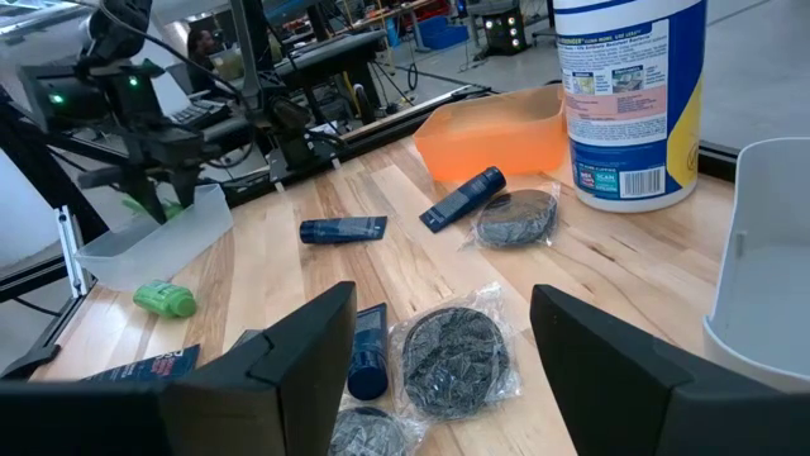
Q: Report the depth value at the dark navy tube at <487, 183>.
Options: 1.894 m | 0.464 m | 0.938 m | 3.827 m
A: 0.464 m
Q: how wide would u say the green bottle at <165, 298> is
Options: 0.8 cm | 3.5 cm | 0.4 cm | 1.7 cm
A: 3.5 cm
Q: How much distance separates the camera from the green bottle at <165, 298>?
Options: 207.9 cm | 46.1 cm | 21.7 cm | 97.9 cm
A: 46.1 cm
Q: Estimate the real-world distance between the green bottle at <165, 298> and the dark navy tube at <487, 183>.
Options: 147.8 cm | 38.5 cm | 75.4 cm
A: 38.5 cm
